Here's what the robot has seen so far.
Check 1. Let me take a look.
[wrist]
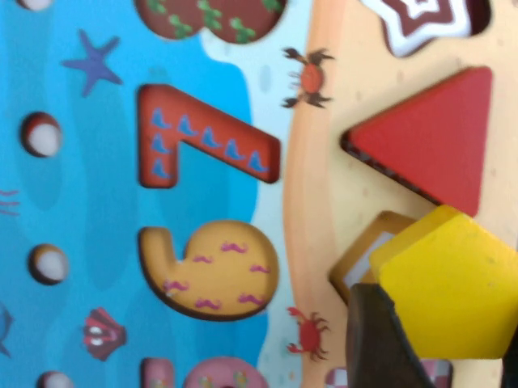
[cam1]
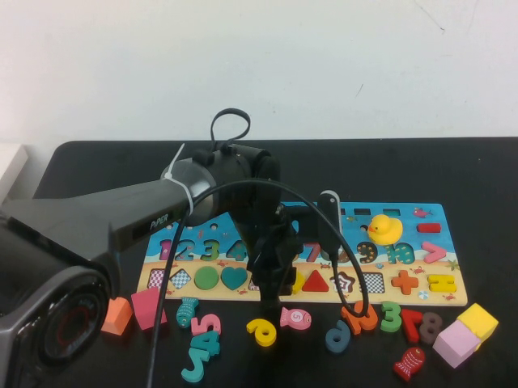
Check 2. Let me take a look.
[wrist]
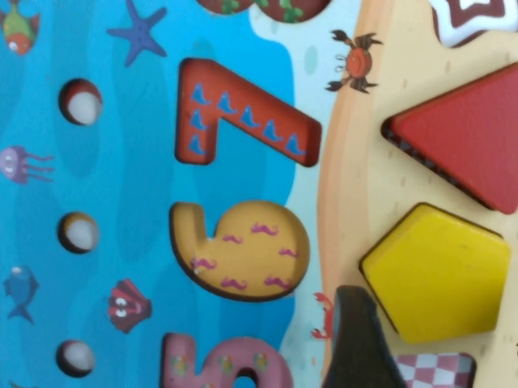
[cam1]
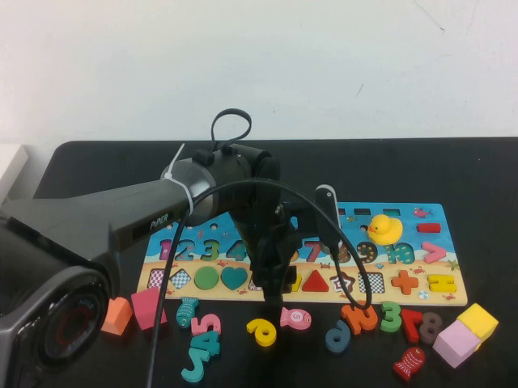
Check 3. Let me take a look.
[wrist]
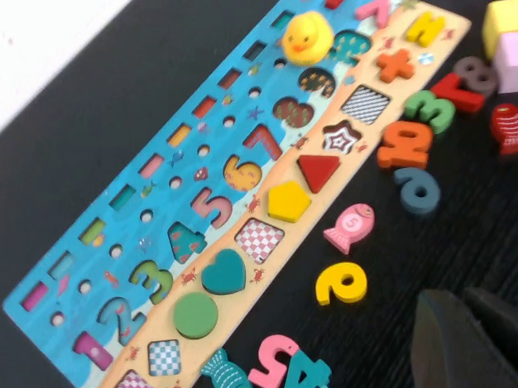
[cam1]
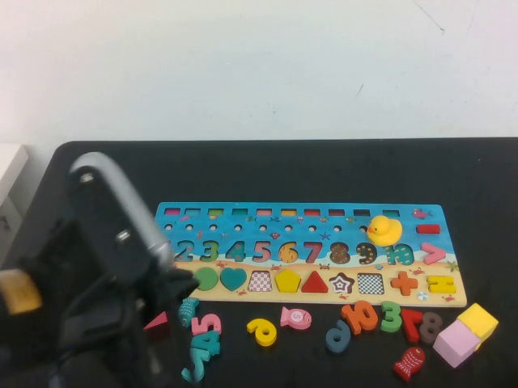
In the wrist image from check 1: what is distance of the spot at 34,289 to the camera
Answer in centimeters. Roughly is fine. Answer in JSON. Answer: {"answer_cm": 14}
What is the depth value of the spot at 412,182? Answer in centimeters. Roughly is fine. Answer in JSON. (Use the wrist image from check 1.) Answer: {"answer_cm": 12}
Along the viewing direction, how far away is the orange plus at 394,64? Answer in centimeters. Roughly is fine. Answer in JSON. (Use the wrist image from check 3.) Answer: {"answer_cm": 46}
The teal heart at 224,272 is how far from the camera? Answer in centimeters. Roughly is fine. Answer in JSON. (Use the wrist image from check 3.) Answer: {"answer_cm": 40}
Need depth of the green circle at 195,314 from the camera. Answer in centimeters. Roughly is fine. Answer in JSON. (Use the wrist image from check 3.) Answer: {"answer_cm": 39}
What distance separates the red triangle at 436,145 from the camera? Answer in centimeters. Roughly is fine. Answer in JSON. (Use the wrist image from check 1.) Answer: {"answer_cm": 12}
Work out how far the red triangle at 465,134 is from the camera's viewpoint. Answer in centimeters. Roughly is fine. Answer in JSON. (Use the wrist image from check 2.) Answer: {"answer_cm": 12}
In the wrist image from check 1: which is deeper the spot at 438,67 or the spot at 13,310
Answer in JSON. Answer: {"answer": "spot at 13,310"}
